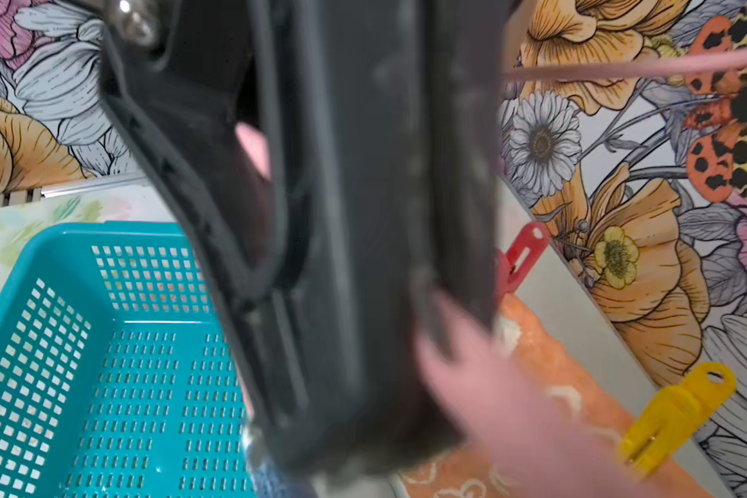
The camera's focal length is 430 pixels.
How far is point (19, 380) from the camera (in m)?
0.354
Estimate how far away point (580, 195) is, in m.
0.502
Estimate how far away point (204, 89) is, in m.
0.073
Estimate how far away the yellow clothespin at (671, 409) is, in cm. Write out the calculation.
Actual size ≈ 1.9 cm
Edge pixels: (656, 395), (695, 432)
Size in the image = √((695 - 656)² + (432 - 395)²) = 54 px
Depth = focal length · actual size / size in the image = 430 · 1.9 / 54 = 15.1 cm
